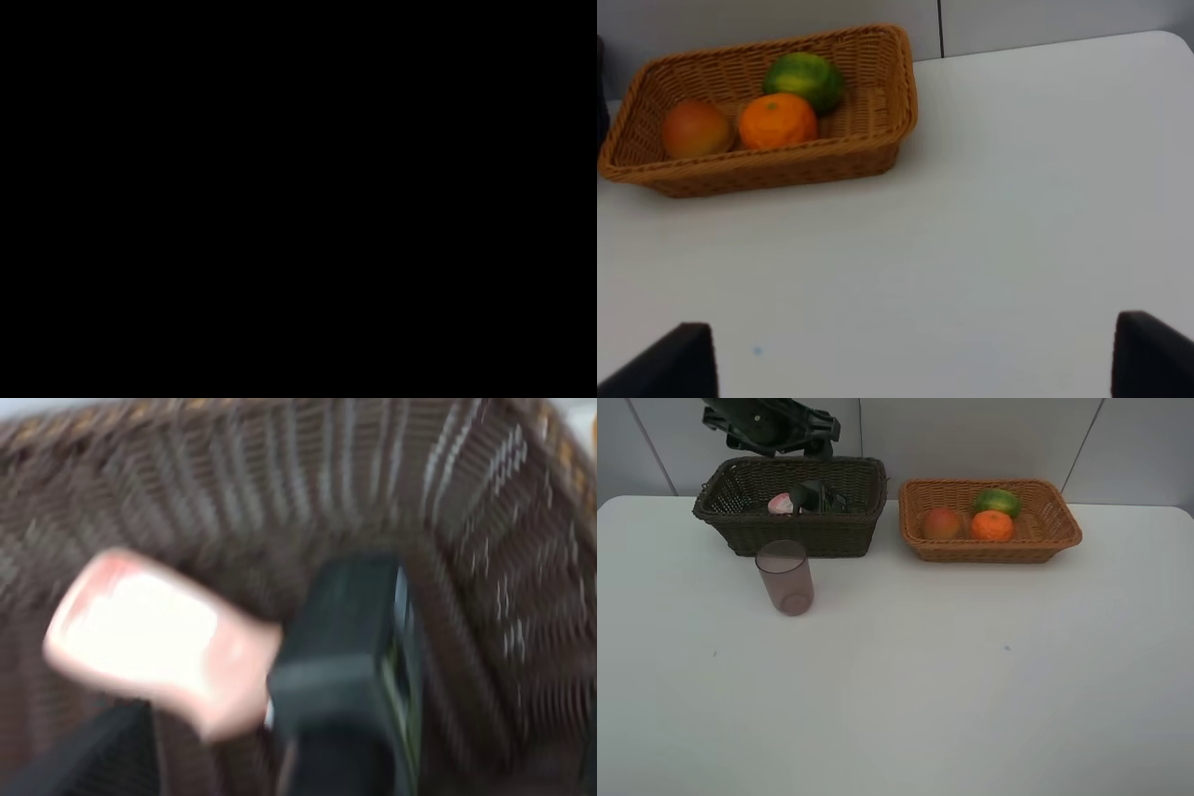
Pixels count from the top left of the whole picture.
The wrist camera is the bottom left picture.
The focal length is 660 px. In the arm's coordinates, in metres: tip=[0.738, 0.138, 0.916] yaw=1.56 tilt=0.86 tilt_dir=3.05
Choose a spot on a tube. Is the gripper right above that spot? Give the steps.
Tube: at (154, 648)
Going straight down, the gripper lands at: (343, 769)
Offset right in the picture ≈ -0.076 m
Offset up in the picture ≈ 0.061 m
Picture right, in the arm's axes = (cos(yaw), sin(yaw)) = (cos(1.56), sin(1.56)) = (0.011, 1.000)
Picture up, in the arm's axes = (-sin(yaw), cos(yaw)) = (-1.000, 0.011)
Move = offset right × picture right + offset up × picture up = -0.076 × (0.011, 1.000) + 0.061 × (-1.000, 0.011) = (-0.062, -0.075) m
New position = tip + move = (0.738, 0.138) + (-0.062, -0.075) = (0.676, 0.063) m
Length of the move = √((-0.062)² + (-0.075)²) = 0.097 m
Lined up (within 0.02 m)? 0.097 ≥ 0.02, so no
